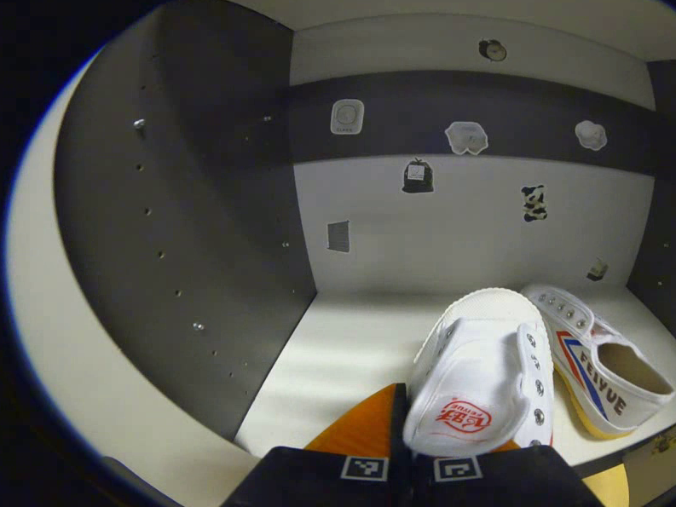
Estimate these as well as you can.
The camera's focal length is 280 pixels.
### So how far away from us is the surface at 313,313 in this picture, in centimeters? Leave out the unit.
35.2

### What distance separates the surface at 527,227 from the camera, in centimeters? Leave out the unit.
26.8

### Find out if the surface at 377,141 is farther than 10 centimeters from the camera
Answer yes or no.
Yes

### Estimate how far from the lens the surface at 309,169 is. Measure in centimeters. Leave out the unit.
31.8

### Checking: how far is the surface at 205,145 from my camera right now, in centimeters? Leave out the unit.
17.6

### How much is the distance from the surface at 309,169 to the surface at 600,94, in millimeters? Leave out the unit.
387

